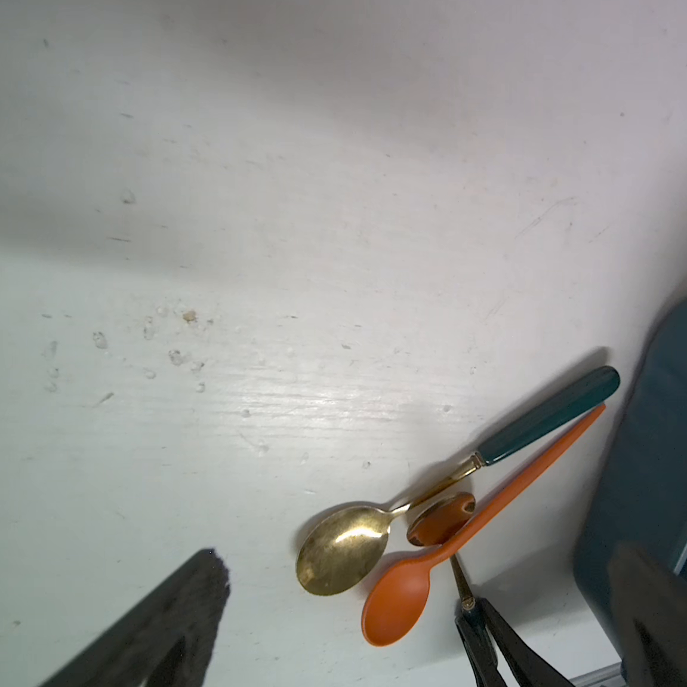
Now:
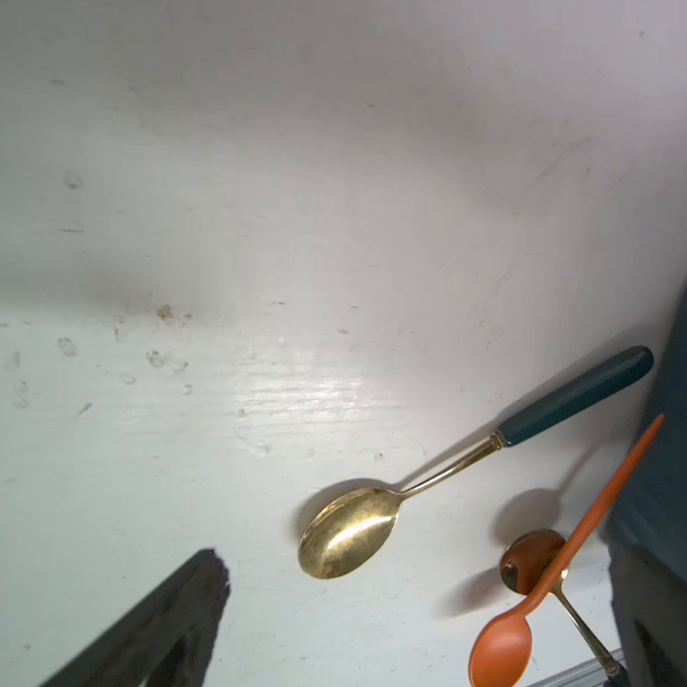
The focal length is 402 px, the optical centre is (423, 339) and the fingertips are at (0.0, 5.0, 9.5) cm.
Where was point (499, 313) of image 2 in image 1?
[486, 341]
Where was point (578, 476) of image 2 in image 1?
[550, 502]
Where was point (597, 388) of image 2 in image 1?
[569, 407]
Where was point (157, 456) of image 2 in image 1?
[165, 447]
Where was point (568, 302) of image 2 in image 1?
[547, 336]
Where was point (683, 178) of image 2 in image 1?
[653, 237]
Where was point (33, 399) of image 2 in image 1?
[62, 384]
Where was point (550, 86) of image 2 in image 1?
[542, 151]
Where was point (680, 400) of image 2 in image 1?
[641, 433]
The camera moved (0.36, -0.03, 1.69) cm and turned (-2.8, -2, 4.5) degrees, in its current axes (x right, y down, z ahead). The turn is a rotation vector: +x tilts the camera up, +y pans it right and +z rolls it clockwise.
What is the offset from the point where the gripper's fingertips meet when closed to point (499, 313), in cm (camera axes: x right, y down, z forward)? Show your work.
Same point in image 1: (486, 341)
Lens distortion: small
Without the rotation = (486, 341) rotated by (2.8, 2, -4.5) degrees = (500, 316)
Disparity in y = 316 - 313 = 3 px, too small to triangulate
Depth by eye ≈ 16.6 cm
Right of the camera = (x - centre x) · depth / focal length = (499 - 423) · 16.6 / 402 = 3.1 cm
Down from the camera = (y - centre y) · depth / focal length = (313 - 339) · 16.6 / 402 = -1.1 cm
From the fingertips = (right, down, depth) - fingertips = (3.1, -1.1, 16.6) - (0.0, 5.0, 9.5) = (3.1, -6.1, 7.1) cm
Would closing now pinch that exact spot? no
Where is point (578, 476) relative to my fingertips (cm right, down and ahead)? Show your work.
Same point in image 1: (550, 502)
Lens distortion: small
Without the rotation = (550, 502) rotated by (2.8, 2, -4.5) degrees = (575, 471)
Disparity in y = 471 - 476 = -5 px, too small to triangulate
Depth by eye ≈ 23.4 cm
Right of the camera ≈ 9.0 cm
Down from the camera ≈ 7.5 cm
From the fingertips = (right, down, depth) - fingertips = (9.0, 7.5, 23.4) - (0.0, 5.0, 9.5) = (9.0, 2.5, 13.9) cm
Would closing now pinch that exact spot? no
